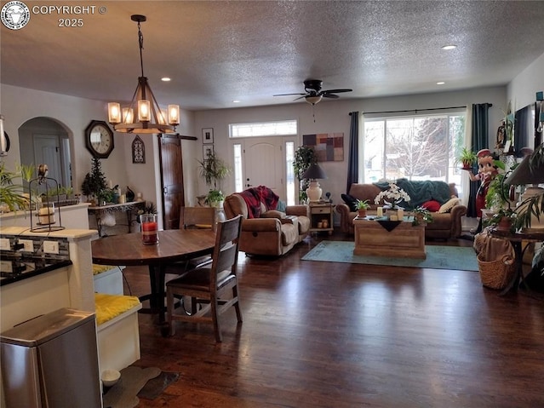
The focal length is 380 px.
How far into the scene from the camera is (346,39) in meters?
3.57

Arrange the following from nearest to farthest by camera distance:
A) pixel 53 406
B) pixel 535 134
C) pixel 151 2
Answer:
pixel 53 406 < pixel 151 2 < pixel 535 134

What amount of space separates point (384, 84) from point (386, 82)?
0.63 ft

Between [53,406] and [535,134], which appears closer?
[53,406]

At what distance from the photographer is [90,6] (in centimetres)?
268

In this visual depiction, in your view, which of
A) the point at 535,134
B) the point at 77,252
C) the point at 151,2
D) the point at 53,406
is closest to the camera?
the point at 53,406

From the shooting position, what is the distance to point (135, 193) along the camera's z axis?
23.2ft

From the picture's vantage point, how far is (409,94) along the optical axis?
6.96 meters

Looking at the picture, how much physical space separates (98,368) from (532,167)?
3405 millimetres

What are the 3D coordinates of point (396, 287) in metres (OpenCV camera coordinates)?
(1.31, 0.88, 3.99)

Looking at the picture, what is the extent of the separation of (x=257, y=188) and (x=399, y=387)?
4.24 m

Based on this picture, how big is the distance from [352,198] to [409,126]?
1.82 meters

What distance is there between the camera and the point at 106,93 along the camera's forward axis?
18.9ft

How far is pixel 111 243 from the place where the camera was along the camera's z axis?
3080 millimetres

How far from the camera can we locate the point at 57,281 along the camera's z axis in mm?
1961

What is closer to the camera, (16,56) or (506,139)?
(16,56)

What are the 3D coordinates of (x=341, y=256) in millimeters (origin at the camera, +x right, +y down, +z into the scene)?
(980, 741, 5308)

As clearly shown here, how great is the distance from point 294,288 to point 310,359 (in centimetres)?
147

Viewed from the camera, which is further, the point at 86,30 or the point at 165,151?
the point at 165,151

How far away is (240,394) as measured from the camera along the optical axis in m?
2.22

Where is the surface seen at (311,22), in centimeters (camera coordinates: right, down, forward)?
(32, -148, 309)

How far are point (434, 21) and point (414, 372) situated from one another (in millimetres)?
2773

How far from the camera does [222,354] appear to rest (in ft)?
8.86
